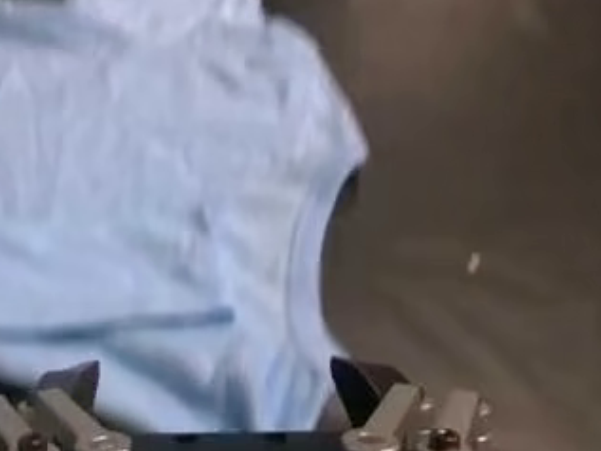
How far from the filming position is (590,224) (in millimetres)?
465

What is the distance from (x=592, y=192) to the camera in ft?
1.610

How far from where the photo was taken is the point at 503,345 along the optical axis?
38.1 cm

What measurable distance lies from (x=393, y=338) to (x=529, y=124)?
0.854ft

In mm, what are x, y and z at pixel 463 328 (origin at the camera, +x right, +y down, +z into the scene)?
(92, 60, 385)

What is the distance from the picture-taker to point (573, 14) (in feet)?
2.249

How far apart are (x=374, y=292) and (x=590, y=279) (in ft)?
0.455

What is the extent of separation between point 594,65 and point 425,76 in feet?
0.528

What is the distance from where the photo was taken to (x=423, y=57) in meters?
0.603

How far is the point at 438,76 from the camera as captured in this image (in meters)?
0.581

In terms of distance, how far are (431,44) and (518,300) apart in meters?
0.306

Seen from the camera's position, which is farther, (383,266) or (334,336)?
(383,266)

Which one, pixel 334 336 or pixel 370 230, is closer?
pixel 334 336

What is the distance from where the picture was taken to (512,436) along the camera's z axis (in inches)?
13.35

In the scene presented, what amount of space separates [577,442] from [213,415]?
184mm

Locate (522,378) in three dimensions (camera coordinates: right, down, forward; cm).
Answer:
(11.8, 8.3, 36.6)

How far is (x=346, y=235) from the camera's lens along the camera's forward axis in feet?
1.400

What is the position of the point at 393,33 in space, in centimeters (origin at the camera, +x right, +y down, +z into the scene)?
(8.7, -18.6, 63.0)

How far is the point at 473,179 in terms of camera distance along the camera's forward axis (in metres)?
0.486

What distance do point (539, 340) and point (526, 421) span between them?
0.057 metres
